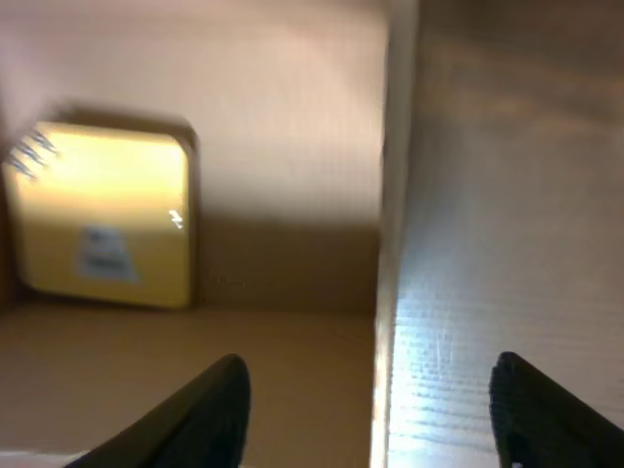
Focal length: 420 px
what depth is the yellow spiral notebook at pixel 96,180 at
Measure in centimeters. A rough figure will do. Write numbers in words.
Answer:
Nineteen centimetres.
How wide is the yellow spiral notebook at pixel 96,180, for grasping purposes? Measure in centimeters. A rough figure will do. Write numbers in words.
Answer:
Nine centimetres.
